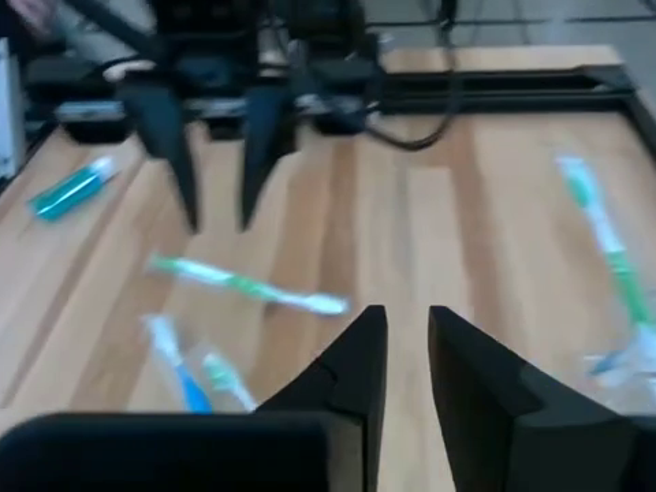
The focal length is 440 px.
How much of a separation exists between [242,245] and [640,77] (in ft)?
8.142

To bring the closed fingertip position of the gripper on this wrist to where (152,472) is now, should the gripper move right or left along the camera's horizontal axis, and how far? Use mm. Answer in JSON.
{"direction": "left", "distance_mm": 34}

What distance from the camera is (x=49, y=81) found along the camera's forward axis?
0.240 m

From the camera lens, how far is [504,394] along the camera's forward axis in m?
0.062

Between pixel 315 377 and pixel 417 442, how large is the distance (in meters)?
0.265

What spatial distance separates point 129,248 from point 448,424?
1.385ft

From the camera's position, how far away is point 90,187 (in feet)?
1.631

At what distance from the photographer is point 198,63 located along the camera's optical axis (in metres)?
0.258

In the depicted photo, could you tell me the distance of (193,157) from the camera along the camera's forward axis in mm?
246

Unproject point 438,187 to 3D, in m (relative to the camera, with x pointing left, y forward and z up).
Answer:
(-0.118, 0.464, 0.062)

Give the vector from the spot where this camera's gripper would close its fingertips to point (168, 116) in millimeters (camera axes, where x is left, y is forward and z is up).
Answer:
(104, 135, 87)

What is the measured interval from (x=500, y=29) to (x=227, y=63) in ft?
9.048

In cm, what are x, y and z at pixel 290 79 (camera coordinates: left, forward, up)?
(2.1, 25.7, 9.5)

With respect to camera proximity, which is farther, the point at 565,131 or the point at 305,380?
the point at 565,131

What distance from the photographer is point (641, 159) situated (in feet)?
1.522

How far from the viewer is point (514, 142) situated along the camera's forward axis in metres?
0.502

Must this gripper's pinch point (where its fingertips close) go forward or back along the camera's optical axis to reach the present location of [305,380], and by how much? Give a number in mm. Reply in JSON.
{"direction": "back", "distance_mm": 40}

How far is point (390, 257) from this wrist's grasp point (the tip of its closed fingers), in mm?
303

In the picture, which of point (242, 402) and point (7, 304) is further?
point (7, 304)

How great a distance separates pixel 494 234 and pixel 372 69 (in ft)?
0.738

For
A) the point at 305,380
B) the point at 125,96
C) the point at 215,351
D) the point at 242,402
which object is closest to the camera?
the point at 305,380

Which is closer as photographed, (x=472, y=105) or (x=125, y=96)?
(x=125, y=96)

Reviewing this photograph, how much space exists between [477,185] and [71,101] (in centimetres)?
36.4

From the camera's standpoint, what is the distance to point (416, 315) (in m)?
0.365

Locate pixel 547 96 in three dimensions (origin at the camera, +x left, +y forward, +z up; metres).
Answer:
(-0.276, 0.533, 0.188)

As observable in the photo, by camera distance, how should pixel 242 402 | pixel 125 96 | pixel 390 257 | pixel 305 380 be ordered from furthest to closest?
pixel 390 257, pixel 242 402, pixel 125 96, pixel 305 380

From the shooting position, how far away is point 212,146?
544 millimetres
